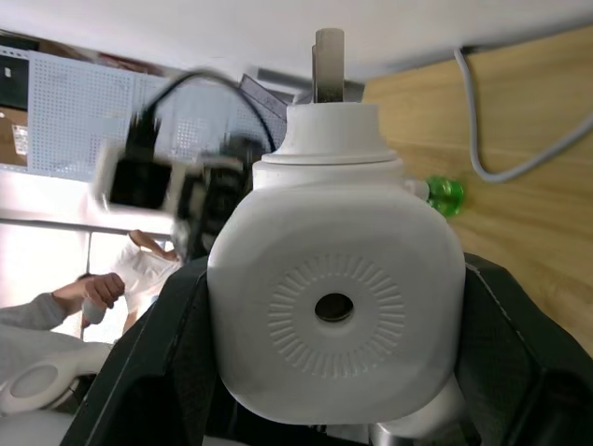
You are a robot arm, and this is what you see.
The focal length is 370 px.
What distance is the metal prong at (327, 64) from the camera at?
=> In this image, the depth of the metal prong at (327, 64) is roughly 8.3 cm.
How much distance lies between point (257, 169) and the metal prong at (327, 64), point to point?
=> The distance separating point (257, 169) and the metal prong at (327, 64) is roughly 2.9 cm.
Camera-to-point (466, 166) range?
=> The picture puts point (466, 166) at a depth of 38.1 cm.
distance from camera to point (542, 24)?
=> Point (542, 24) sits 31.0 cm from the camera.
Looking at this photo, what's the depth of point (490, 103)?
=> The range from the camera to point (490, 103) is 36.1 cm.
